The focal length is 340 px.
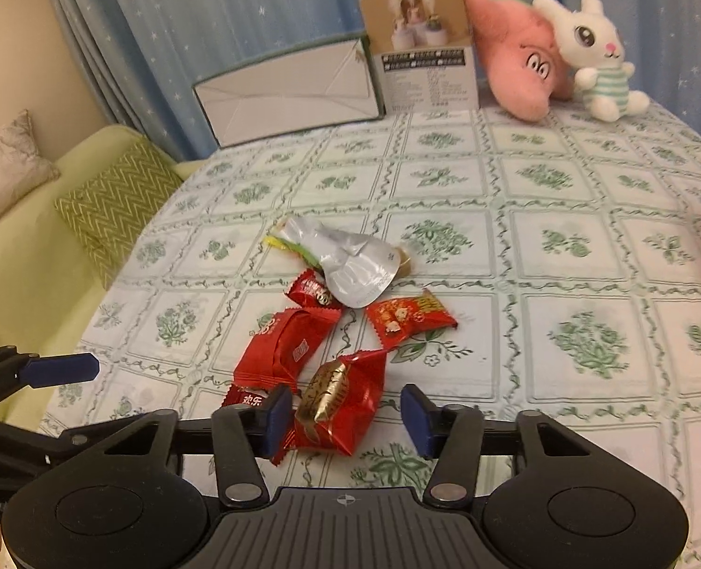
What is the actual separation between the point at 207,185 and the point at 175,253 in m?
0.141

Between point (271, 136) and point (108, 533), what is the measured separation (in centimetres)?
54.8

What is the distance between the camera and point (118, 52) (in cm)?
86.6

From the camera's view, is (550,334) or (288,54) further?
(288,54)

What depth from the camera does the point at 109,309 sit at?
0.313 m

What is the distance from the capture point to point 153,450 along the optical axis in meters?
0.063

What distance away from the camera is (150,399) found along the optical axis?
0.223 metres

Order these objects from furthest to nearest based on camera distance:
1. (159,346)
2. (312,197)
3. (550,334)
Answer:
(312,197), (159,346), (550,334)

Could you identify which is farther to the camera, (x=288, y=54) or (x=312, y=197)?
(x=288, y=54)

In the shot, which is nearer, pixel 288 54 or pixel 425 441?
pixel 425 441

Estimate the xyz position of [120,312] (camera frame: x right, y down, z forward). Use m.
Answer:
(-0.236, 0.025, 0.304)

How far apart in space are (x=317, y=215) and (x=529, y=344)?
0.215 m

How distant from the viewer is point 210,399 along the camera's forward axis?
0.211 meters

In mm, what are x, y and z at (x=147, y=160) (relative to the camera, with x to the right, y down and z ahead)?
(-699, -444, 1017)

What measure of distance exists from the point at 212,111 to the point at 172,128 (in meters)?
0.877

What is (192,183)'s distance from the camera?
0.466 m

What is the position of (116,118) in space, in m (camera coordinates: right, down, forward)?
(-0.997, -0.742, 1.141)

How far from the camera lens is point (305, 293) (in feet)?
0.759

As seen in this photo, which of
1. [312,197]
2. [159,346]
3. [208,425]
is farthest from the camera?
[312,197]

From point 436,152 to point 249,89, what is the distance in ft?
0.988

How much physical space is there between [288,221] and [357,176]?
10.5 cm

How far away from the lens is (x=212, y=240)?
0.343 meters

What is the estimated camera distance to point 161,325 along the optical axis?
27.5cm
